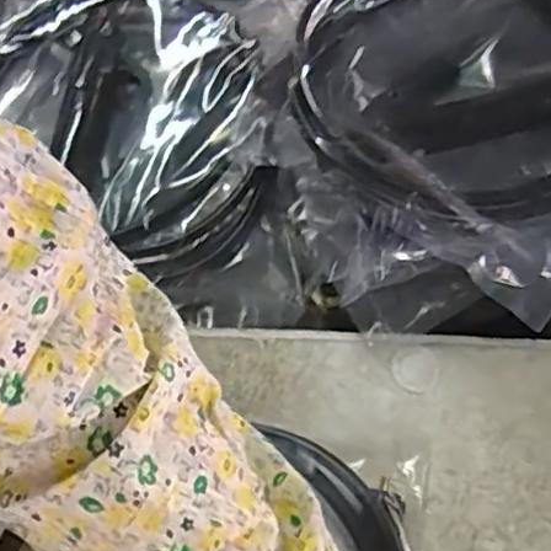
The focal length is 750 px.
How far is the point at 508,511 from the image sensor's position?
1.407 feet

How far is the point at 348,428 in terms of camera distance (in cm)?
44.3

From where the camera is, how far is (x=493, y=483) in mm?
435

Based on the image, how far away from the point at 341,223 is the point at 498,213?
100 millimetres

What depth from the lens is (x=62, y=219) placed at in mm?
272

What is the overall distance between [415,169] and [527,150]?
7.3 cm

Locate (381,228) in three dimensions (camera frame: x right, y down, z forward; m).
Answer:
(0.063, -0.029, 0.441)

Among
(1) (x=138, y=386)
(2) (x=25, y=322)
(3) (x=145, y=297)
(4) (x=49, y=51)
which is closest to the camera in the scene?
(2) (x=25, y=322)

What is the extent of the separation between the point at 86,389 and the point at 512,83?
32.5 centimetres

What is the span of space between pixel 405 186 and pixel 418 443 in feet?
0.492

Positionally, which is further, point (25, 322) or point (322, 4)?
point (322, 4)

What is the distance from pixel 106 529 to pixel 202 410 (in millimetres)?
57

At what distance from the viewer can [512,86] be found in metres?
0.456

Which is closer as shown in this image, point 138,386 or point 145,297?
point 138,386

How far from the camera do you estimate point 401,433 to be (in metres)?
0.446

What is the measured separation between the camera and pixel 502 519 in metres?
0.427

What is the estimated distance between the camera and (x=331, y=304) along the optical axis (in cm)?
52.3

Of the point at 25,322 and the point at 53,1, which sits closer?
the point at 25,322

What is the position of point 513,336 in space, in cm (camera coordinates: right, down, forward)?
(15.3, 3.8, 48.4)

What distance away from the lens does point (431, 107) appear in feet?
1.460

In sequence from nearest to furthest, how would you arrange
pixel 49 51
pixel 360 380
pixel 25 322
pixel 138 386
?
pixel 25 322 → pixel 138 386 → pixel 360 380 → pixel 49 51

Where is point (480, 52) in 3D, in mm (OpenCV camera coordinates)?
(138, -151, 493)

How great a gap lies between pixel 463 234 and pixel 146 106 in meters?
0.252
